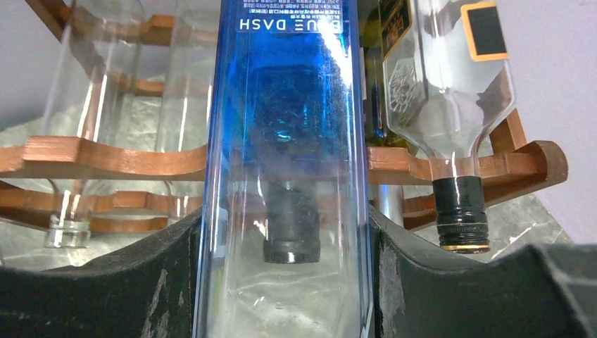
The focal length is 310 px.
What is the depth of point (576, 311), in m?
0.033
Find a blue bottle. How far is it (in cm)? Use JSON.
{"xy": [284, 281], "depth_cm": 9.7}
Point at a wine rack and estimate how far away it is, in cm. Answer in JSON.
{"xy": [525, 167], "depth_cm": 20.2}
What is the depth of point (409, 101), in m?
0.206
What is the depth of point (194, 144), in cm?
26.8
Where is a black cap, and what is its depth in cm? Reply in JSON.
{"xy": [463, 228], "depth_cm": 18.2}
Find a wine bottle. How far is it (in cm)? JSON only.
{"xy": [448, 81], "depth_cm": 19.0}
